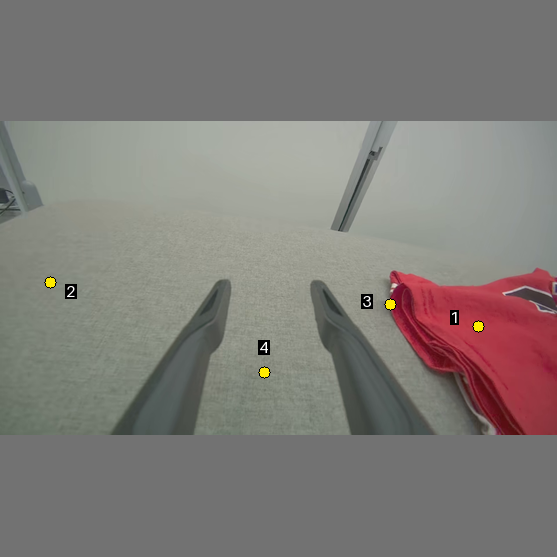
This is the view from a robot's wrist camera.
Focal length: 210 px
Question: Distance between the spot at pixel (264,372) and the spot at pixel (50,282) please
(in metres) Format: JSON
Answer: {"estimate_m": 0.211}

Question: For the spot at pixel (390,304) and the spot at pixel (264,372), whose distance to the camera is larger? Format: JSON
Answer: {"estimate": "spot at pixel (390,304)"}

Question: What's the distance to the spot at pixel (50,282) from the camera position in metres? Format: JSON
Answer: {"estimate_m": 0.185}

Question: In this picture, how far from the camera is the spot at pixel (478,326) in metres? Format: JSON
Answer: {"estimate_m": 0.205}

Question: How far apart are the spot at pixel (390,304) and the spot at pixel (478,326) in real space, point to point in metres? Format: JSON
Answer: {"estimate_m": 0.084}

